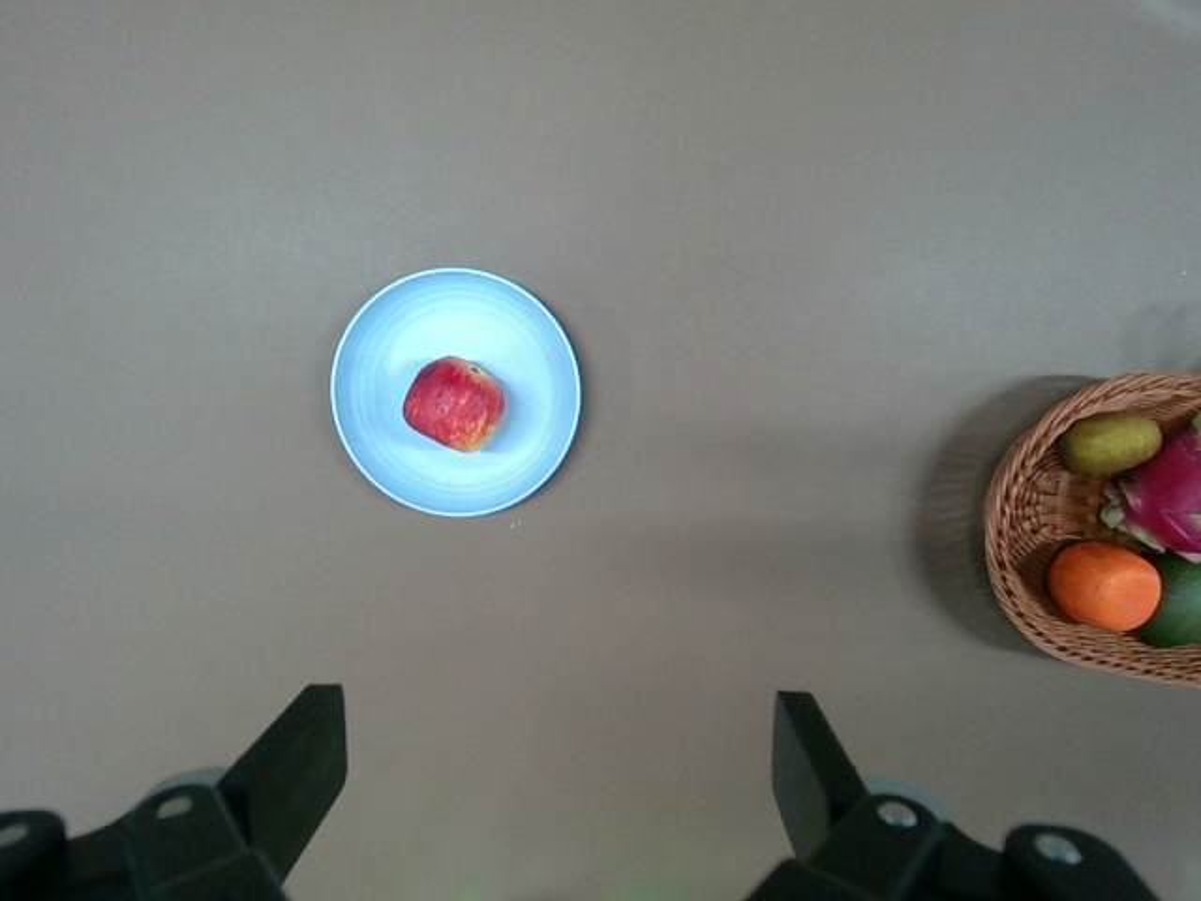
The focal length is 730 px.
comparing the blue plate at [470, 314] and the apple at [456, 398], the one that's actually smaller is the apple.
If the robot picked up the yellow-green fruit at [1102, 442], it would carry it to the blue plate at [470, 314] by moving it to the left in the frame.
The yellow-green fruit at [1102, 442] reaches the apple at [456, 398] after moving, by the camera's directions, 0.49 meters left, 0.03 meters up and 0.02 meters back.
